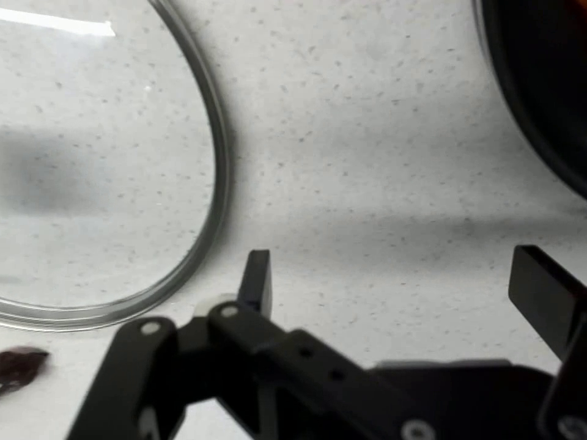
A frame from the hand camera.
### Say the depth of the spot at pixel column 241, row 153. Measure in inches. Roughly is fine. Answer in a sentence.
The camera's distance to the spot at pixel column 241, row 153 comes out to 10 inches.

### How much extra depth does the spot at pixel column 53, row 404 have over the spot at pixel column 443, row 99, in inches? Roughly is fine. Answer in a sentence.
How much farther the spot at pixel column 53, row 404 is than the spot at pixel column 443, row 99 from the camera: 6 inches.

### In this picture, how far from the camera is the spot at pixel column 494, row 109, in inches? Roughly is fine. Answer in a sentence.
The spot at pixel column 494, row 109 is at a depth of 10 inches.

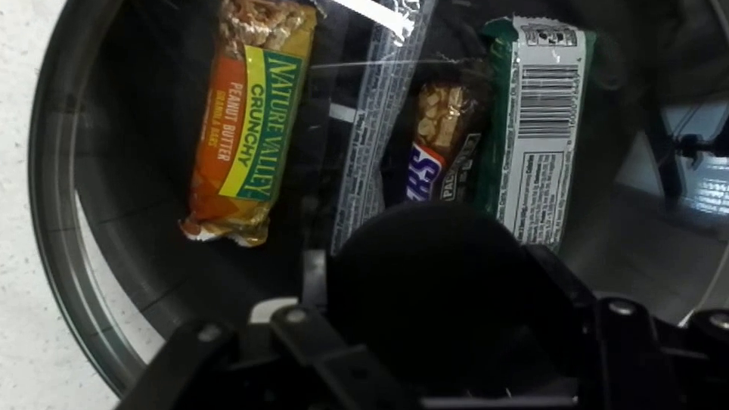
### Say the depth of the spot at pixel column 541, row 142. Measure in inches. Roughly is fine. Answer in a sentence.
The camera's distance to the spot at pixel column 541, row 142 comes out to 10 inches.

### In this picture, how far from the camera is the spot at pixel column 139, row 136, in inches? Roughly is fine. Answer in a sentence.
The spot at pixel column 139, row 136 is at a depth of 10 inches.

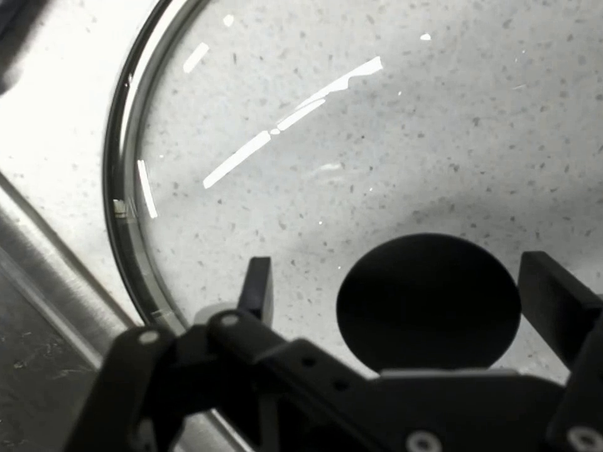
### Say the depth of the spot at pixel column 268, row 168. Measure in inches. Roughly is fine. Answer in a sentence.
The camera's distance to the spot at pixel column 268, row 168 comes out to 8 inches.

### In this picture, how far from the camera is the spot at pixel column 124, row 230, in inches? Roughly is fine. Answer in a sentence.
The spot at pixel column 124, row 230 is at a depth of 9 inches.

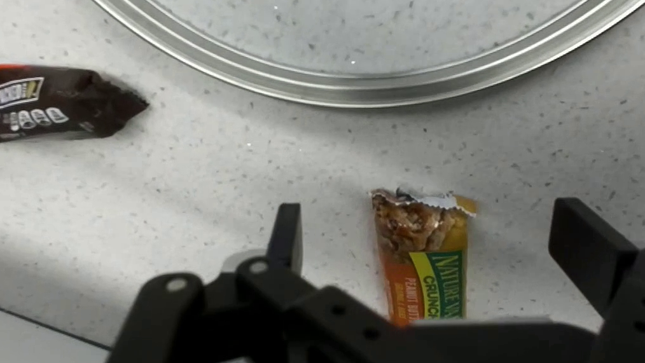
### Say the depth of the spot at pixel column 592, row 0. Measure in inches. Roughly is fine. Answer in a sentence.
The camera's distance to the spot at pixel column 592, row 0 comes out to 7 inches.

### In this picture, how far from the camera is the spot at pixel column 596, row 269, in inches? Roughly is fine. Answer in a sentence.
The spot at pixel column 596, row 269 is at a depth of 5 inches.

